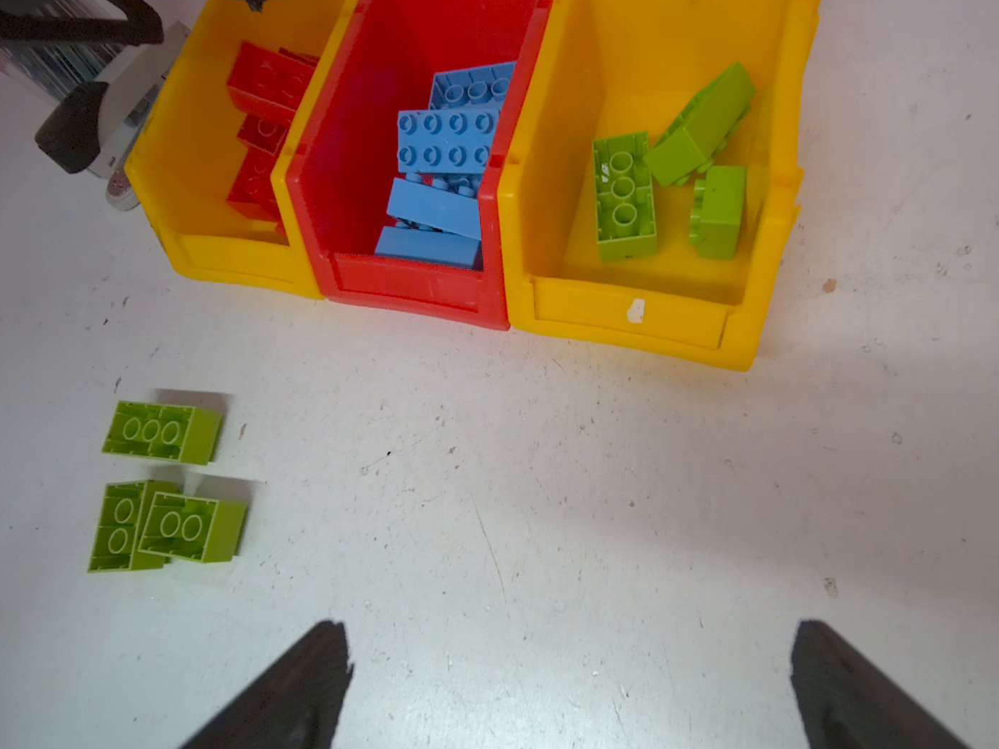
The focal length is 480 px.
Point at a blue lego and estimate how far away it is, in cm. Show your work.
Pixel: (436, 207)
Edges: (432, 229), (443, 177)
Size in pixels = sqrt((443 - 432)**2 + (229 - 177)**2) = 53 px
Real size ~ 2.9 cm
Distance from the camera = focal length * real size / size in pixels = 480 * 2.9 / 53 = 26.3 cm
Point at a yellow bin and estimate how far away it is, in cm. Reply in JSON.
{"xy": [655, 16], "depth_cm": 25.6}
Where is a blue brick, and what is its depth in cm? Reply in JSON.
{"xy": [445, 139], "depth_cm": 27.3}
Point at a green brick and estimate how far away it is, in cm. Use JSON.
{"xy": [174, 434], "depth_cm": 30.1}
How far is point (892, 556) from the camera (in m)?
0.210
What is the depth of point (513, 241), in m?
0.222
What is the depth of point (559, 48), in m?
0.232
